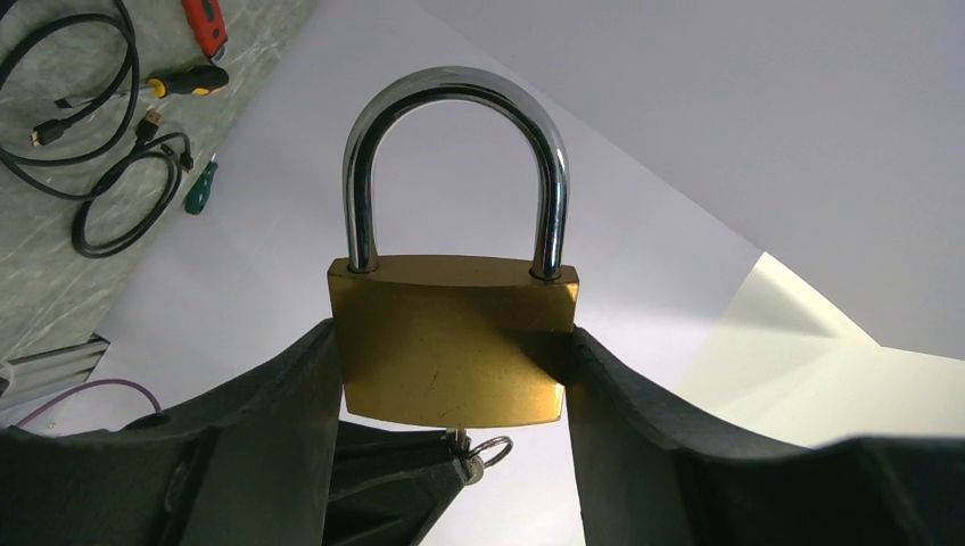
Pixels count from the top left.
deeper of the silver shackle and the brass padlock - The brass padlock
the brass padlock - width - 5.3cm
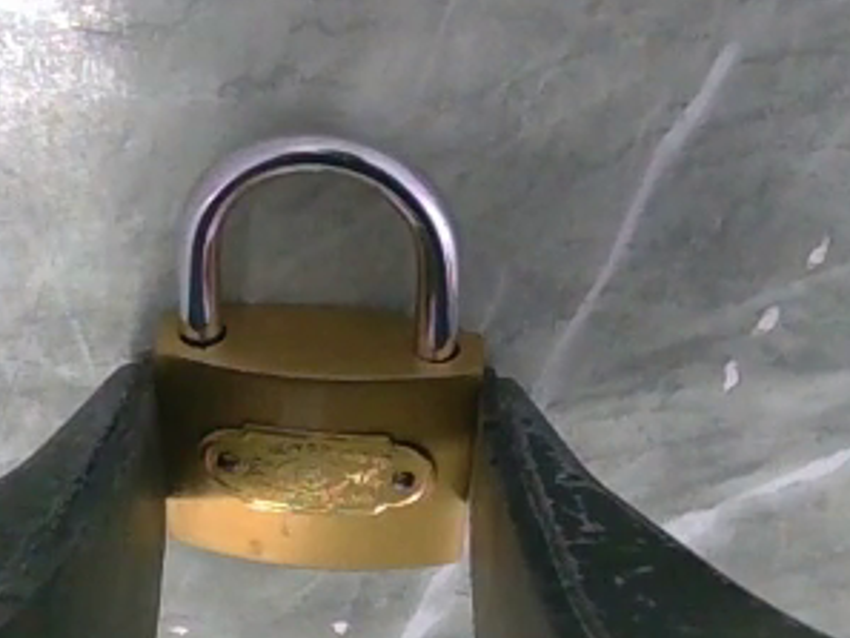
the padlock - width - 3.7cm
